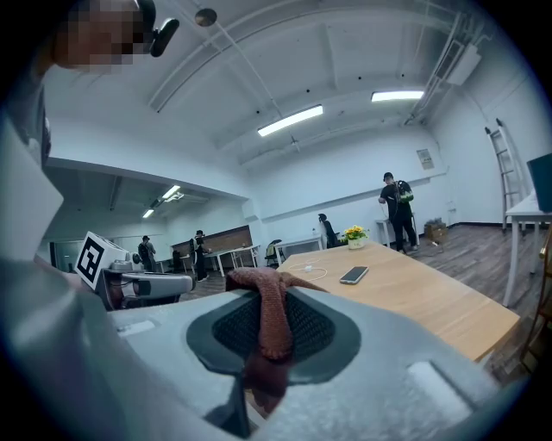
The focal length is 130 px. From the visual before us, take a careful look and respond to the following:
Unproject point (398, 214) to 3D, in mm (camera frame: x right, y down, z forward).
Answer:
(2226, -137, 1881)

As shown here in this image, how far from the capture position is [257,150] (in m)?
3.261

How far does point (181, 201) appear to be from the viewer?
16.046ft

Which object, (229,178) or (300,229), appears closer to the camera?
(229,178)

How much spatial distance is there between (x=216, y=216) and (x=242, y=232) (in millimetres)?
1199

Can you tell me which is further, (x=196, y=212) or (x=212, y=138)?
(x=196, y=212)

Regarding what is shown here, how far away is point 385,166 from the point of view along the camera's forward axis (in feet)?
8.369

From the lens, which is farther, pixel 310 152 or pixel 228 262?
pixel 228 262

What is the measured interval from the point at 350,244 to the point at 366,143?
3291mm

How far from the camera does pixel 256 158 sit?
338.4 cm

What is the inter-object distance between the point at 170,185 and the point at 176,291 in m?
4.452

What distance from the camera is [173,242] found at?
17.775 ft

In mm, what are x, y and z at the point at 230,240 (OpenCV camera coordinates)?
(-1575, 622, 4215)

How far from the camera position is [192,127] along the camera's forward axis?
2055mm

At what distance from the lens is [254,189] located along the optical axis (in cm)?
381.1

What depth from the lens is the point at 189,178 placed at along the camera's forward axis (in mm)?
1976

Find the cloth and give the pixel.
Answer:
[272, 313]

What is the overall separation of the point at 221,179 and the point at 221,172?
184 mm
